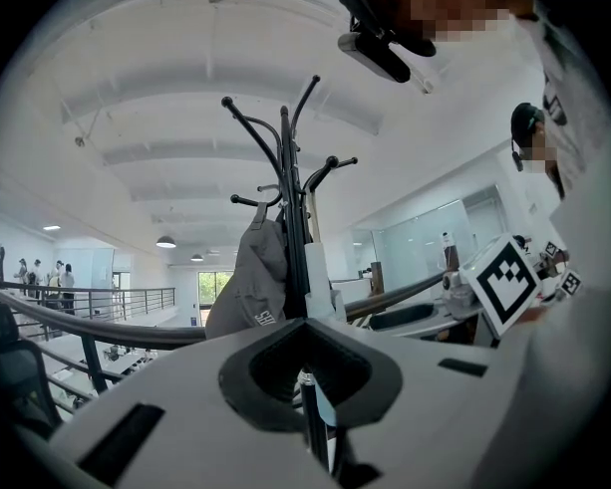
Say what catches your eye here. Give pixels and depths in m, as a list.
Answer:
- grey cap [252, 280]: 0.222 m

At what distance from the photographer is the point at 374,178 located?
2552mm

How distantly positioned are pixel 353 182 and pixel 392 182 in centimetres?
96.7

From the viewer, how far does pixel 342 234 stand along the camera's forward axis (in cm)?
399.7

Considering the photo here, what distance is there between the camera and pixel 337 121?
6.590 ft

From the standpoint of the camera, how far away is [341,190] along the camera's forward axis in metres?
3.419

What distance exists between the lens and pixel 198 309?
4728 mm

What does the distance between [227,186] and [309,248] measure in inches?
167.60

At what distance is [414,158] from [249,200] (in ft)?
8.581

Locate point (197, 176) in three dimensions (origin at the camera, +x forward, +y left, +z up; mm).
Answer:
(3003, 2611, 1645)

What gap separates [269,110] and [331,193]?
2410mm

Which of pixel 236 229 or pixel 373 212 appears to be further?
pixel 236 229

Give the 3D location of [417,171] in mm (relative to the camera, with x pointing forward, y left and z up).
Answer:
(1820, -1669, 1082)

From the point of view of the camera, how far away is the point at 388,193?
7.648ft

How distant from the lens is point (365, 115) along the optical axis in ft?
6.725

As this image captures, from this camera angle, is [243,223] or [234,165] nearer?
[234,165]

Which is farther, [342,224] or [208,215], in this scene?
[208,215]

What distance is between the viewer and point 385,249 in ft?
14.791
